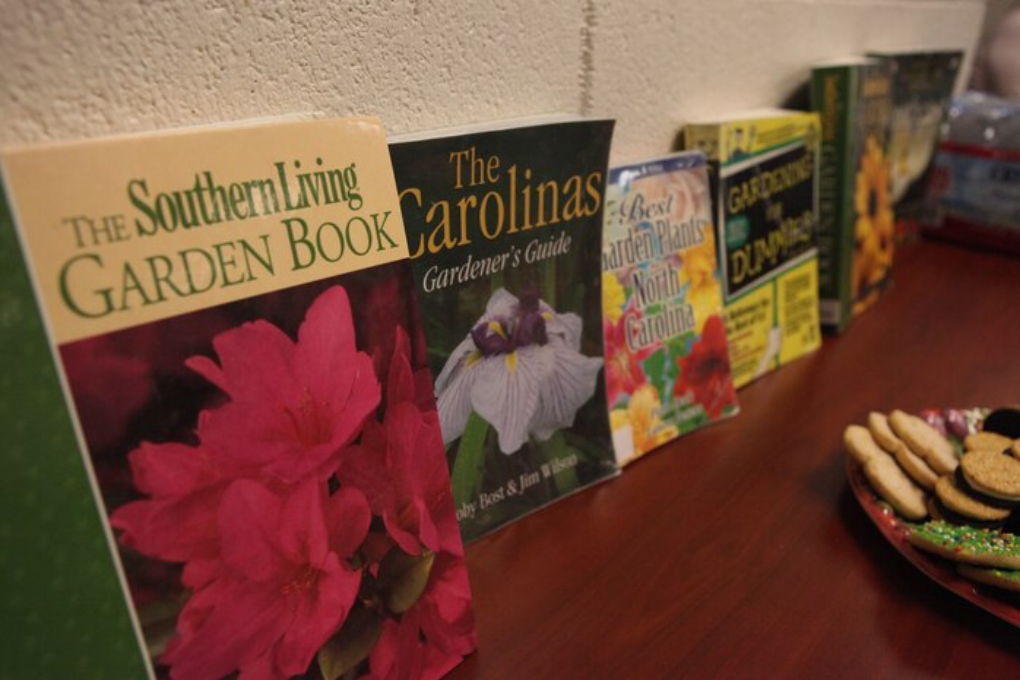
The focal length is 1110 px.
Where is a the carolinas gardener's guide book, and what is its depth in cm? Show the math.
Location: (513, 306)
Opposite edges: (501, 127), (525, 514)
Span in the image = sqrt((525 - 501)^2 + (514 - 127)^2) = 388 px
Real span ≈ 26.0 cm
Depth = focal length * real span / span in the image = 1110 * 26.0 / 388 = 74.4 cm
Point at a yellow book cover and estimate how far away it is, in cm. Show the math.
Location: (766, 233)
Opposite edges: (757, 113), (772, 367)
Span in the image = sqrt((772 - 757)^2 + (367 - 113)^2) = 254 px
Real span ≈ 22.4 cm
Depth = focal length * real span / span in the image = 1110 * 22.4 / 254 = 97.9 cm
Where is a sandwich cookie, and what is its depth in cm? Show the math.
Location: (965, 506)
Opposite edges: (935, 492), (1001, 524)
Span in the image = sqrt((1001 - 935)^2 + (524 - 492)^2) = 73 px
Real span ≈ 4.8 cm
Depth = focal length * real span / span in the image = 1110 * 4.8 / 73 = 73.0 cm
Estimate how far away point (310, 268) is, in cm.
60.6
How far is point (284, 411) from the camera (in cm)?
60.0
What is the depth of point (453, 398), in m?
0.722
